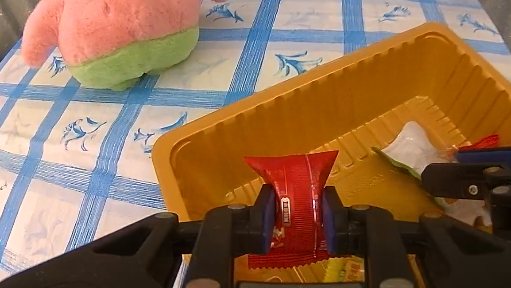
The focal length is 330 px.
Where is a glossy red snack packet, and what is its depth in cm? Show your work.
Pixel: (297, 191)
Opposite edges: (291, 154), (296, 266)
Size in the image = sqrt((296 - 291)**2 + (266 - 154)**2) = 112 px
Actual size ~ 5.5 cm
Depth = focal length * actual size / size in the image = 330 * 5.5 / 112 = 16.2 cm
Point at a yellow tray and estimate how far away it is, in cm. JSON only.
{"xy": [264, 115], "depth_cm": 24.0}
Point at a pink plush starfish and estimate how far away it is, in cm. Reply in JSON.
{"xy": [127, 0], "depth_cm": 26.0}
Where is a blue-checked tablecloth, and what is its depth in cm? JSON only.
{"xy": [87, 142], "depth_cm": 29.6}
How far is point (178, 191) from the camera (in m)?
0.194
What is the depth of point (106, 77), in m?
0.299
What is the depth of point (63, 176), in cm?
27.0
